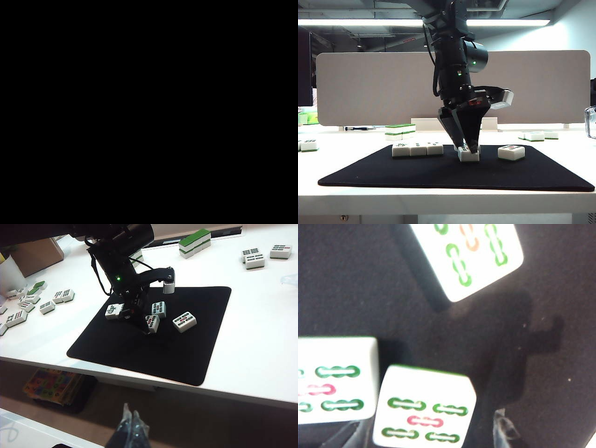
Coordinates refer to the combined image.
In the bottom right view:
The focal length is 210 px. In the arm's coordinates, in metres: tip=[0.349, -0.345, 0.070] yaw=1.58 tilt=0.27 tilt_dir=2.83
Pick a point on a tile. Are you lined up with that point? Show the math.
Tile: at (423, 410)
Spot straight below the gripper: (430, 410)
Offset right in the image ≈ -0.004 m
Offset up in the image ≈ 0.000 m
Image right, in the arm's axes = (cos(yaw), sin(yaw)) = (cos(1.58), sin(1.58)) = (-0.009, 1.000)
Image up, in the arm's axes = (-sin(yaw), cos(yaw)) = (-1.000, -0.009)
Move = offset right * image right + offset up * image up = -0.004 * (-0.009, 1.000) + 0.000 * (-1.000, -0.009) = (0.000, -0.004) m
Goal = tip + move = (0.349, -0.345) + (0.000, -0.004) = (0.349, -0.349) m
Distance to move = sqrt(0.000^2 + (-0.004)^2) = 0.004 m
Lined up (within 0.02 m)? 0.004 < 0.02, so yes
